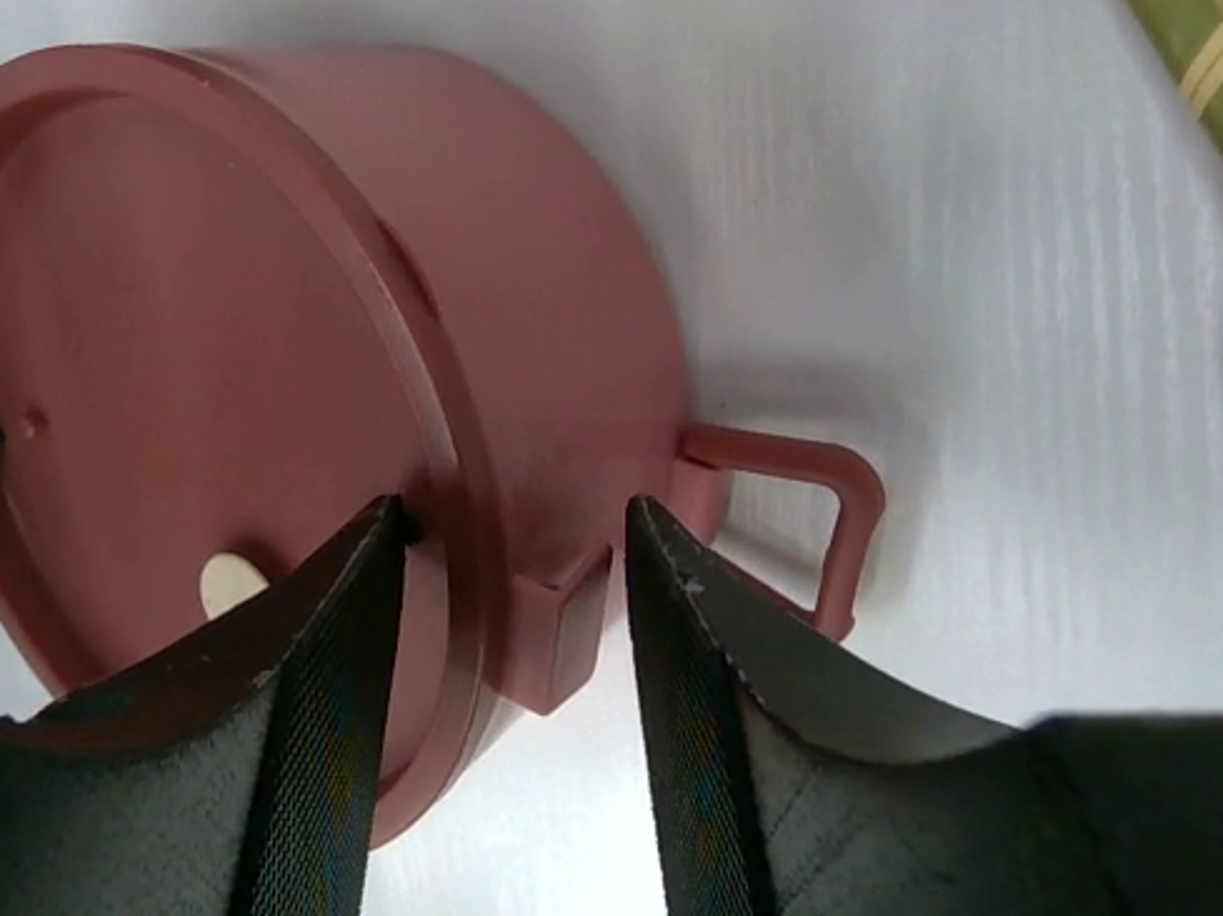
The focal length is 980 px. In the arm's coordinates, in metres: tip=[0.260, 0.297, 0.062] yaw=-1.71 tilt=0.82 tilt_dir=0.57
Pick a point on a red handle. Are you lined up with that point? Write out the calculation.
Red handle: pixel (834, 469)
Where the gripper would land if it went straight down: (512, 511)
Error right in the picture ≈ 0.036 m
Error up in the picture ≈ 0.002 m
Picture right, in the arm's axes = (cos(yaw), sin(yaw)) = (cos(-1.71), sin(-1.71)) = (-0.139, -0.990)
Picture up, in the arm's axes = (-sin(yaw), cos(yaw)) = (0.990, -0.139)
Move = error right · picture right + error up · picture up = 0.036 · (-0.139, -0.990) + 0.002 · (0.990, -0.139) = (-0.003, -0.036) m
Target = tip + move = (0.260, 0.297) + (-0.003, -0.036) = (0.257, 0.261) m
Distance to move = √((-0.003)² + (-0.036)²) = 0.036 m
Lined up (within 0.02 m)? 0.036 ≥ 0.02, so no
